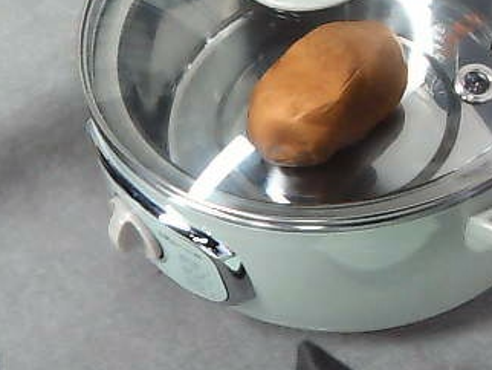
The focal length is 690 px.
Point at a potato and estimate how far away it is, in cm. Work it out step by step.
Pixel: (336, 81)
Opposite edges: (254, 143), (397, 41)
Apparent size = √((397 − 254)² + (143 − 41)²) = 176 px
Physical size ≈ 8.9 cm
Distance from the camera = focal length × physical size ÷ apparent size = 690 × 8.9 ÷ 176 = 34.9 cm
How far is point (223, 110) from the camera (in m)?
0.429
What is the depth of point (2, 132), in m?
0.525
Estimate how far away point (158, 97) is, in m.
0.409
